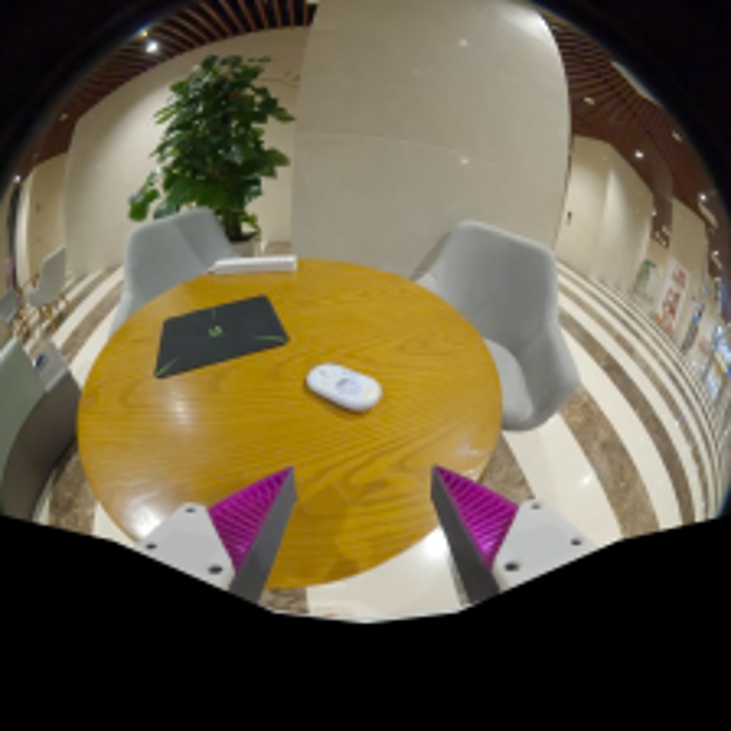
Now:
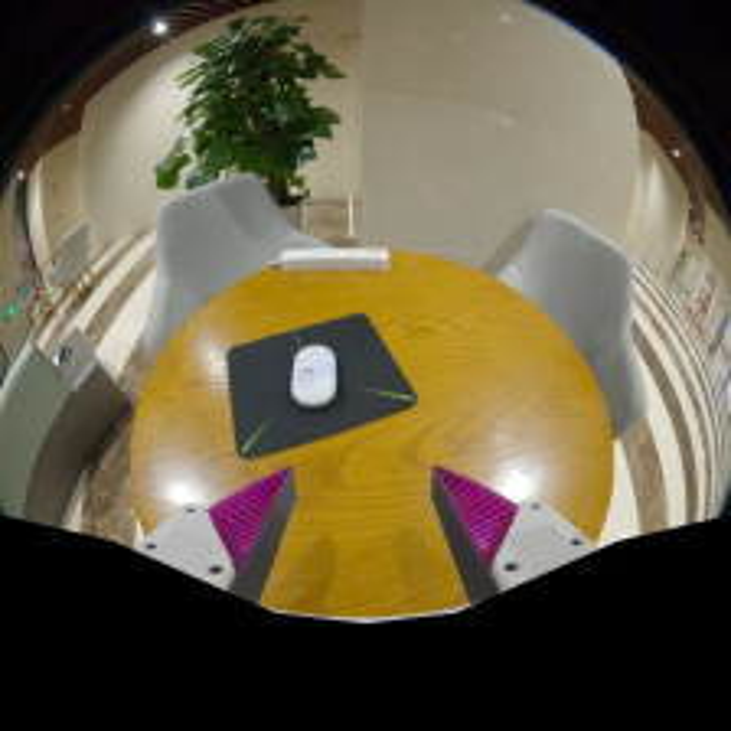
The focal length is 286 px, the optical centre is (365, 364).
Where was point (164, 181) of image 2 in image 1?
[136, 213]
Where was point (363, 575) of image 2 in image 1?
[218, 455]
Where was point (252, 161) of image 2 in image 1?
[209, 198]
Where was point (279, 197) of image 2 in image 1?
[231, 233]
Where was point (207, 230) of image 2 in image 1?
[166, 255]
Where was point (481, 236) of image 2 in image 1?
[402, 254]
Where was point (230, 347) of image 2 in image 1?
[164, 319]
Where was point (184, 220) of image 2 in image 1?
[149, 245]
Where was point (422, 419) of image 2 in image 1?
[291, 352]
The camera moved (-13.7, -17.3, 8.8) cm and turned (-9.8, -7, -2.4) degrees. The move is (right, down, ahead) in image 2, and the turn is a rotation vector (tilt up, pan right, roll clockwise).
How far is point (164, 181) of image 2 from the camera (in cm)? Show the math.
In image 1: (136, 213)
Lens distortion: too large to triangulate
Estimated depth ≈ 106.5 cm
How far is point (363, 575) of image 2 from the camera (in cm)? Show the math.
In image 1: (218, 455)
Lens distortion: too large to triangulate
Estimated depth ≈ 23.8 cm
